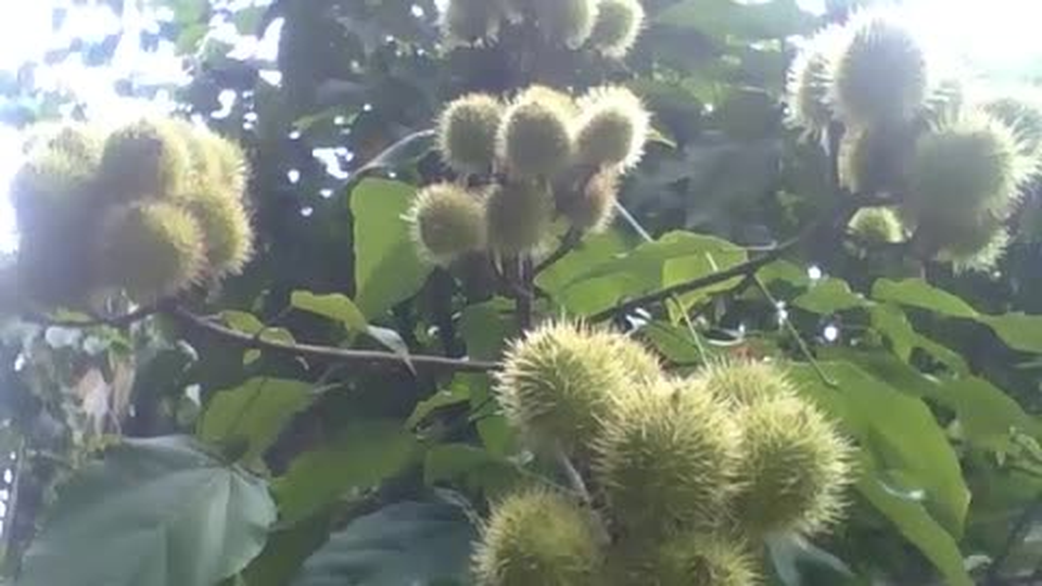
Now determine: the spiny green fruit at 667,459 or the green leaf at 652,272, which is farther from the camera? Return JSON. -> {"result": "green leaf"}
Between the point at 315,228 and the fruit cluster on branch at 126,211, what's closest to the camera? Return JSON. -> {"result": "fruit cluster on branch at 126,211"}
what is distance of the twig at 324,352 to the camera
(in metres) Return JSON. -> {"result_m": 0.894}
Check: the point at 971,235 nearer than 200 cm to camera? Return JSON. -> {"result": true}
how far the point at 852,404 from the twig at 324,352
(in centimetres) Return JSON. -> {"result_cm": 18.8}
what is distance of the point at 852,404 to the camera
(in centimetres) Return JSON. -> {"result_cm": 91.2}
